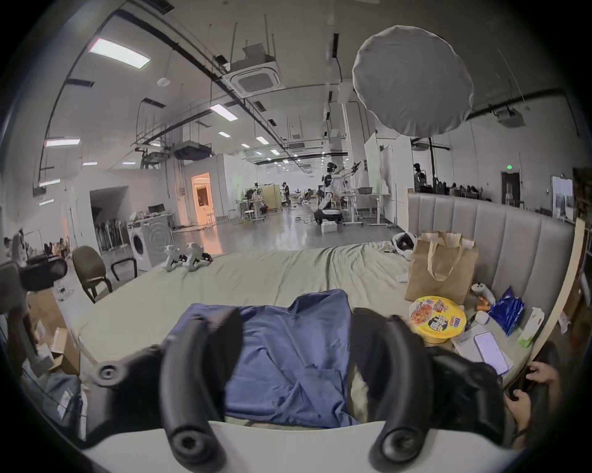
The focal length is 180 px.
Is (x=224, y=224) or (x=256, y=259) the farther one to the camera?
(x=224, y=224)

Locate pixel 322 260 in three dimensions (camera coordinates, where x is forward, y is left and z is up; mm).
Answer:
(1001, -150, -139)

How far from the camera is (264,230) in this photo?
4.666 meters

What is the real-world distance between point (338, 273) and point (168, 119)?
858.2 centimetres

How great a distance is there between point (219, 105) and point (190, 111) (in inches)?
124.27

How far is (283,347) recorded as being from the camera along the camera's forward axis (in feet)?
1.403

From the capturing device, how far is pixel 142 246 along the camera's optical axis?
203.2cm

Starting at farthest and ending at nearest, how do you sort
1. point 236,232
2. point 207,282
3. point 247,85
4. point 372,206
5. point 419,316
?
point 372,206
point 236,232
point 247,85
point 207,282
point 419,316

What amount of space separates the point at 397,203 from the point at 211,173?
7.058m

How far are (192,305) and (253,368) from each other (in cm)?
43.7

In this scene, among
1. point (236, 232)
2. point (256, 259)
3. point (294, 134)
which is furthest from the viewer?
point (294, 134)

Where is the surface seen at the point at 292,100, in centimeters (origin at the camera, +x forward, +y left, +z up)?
(587.7, 13.6, 568.0)

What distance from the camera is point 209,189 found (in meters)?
6.993

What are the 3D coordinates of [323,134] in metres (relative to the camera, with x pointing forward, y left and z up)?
(7.002, -1.243, 4.647)

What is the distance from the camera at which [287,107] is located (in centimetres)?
634.3

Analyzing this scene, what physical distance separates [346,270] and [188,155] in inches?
308.37

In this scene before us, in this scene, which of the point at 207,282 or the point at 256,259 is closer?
the point at 207,282

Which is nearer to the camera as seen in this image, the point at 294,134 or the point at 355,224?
the point at 355,224

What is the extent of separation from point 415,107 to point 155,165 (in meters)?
9.129

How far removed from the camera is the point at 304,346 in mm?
425

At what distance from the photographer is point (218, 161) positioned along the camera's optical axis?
6.609 m

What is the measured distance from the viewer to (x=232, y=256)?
48.21 inches

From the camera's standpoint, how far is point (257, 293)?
28.67 inches
